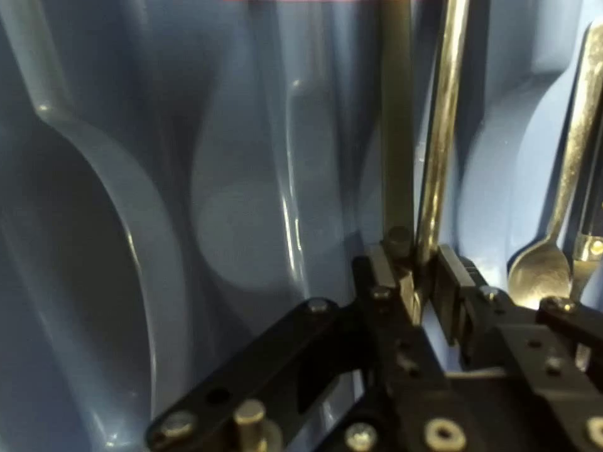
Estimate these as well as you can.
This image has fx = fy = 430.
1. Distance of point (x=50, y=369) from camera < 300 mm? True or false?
true
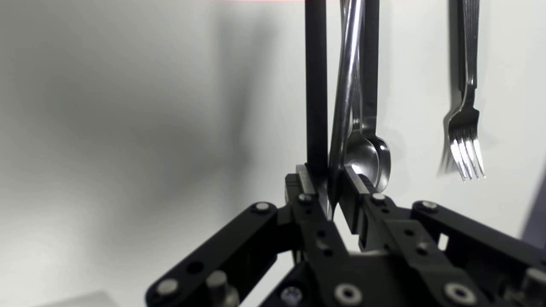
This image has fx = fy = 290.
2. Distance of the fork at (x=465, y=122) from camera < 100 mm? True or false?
false
